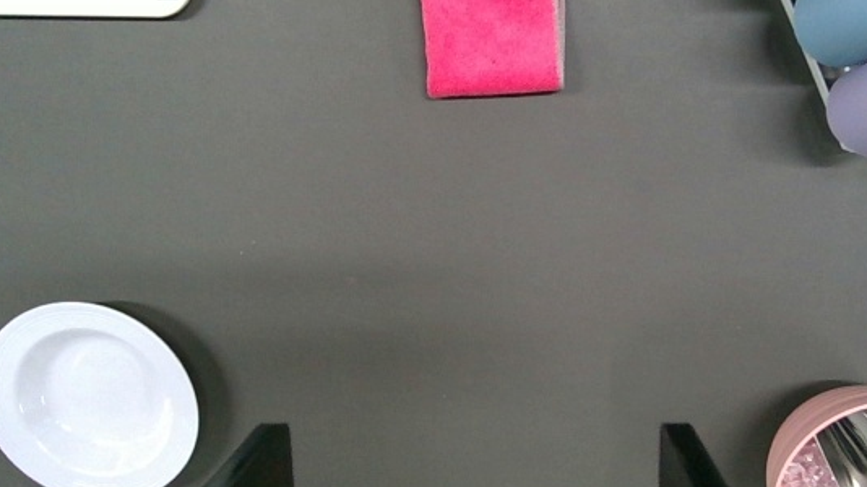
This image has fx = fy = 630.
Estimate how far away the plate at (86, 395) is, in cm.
62.4
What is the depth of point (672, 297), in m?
0.608
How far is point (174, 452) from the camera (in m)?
0.635
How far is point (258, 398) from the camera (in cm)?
64.9
